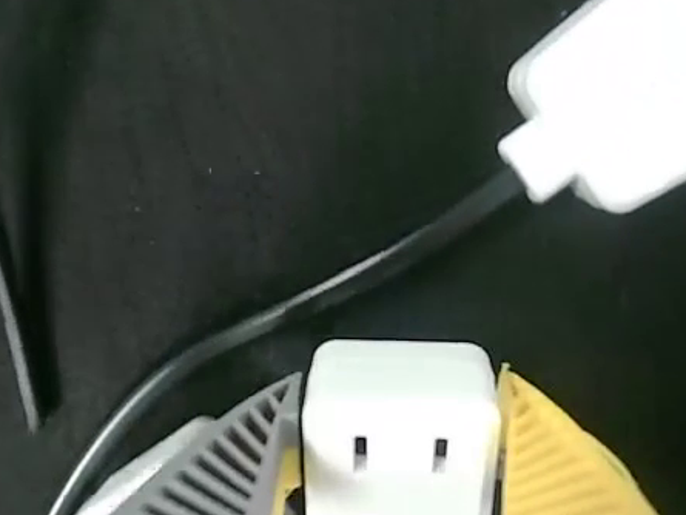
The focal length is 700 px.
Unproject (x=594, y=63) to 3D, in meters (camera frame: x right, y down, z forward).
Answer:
(0.035, -0.027, 0.099)

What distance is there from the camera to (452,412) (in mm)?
107

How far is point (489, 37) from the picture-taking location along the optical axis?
114 mm

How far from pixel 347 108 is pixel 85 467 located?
3.26 inches

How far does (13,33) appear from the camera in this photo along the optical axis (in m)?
0.115

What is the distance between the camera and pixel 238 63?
0.115 metres

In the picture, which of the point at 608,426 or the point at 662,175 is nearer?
the point at 662,175

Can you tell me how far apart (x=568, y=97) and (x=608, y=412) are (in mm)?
63

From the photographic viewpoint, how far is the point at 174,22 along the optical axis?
11.4 centimetres

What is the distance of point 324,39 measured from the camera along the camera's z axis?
4.51 inches

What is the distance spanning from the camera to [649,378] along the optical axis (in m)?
0.129

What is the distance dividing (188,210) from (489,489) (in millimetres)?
69

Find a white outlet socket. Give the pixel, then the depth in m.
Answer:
(398,501), 0.114 m

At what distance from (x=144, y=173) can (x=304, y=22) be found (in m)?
0.036

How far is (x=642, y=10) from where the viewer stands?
97 mm

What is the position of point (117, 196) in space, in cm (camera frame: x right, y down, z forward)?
(-3.8, -1.0, 12.1)
